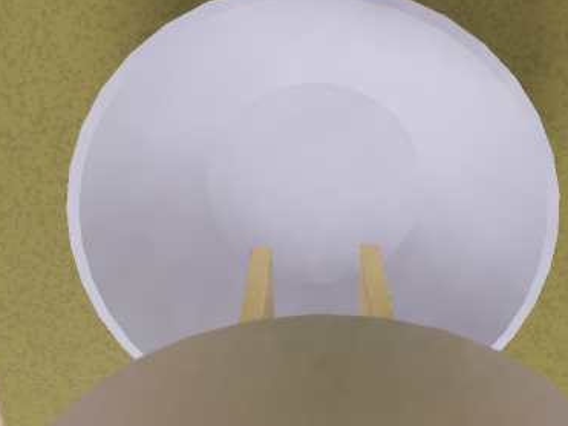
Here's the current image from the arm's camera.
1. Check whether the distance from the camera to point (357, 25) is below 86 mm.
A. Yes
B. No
B.
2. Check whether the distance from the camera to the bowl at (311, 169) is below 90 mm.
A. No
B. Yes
A.
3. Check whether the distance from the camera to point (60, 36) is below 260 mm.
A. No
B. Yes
B.
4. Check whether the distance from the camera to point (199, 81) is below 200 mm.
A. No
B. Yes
B.
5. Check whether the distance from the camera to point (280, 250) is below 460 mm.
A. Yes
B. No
A.
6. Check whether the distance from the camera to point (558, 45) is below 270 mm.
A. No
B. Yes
B.
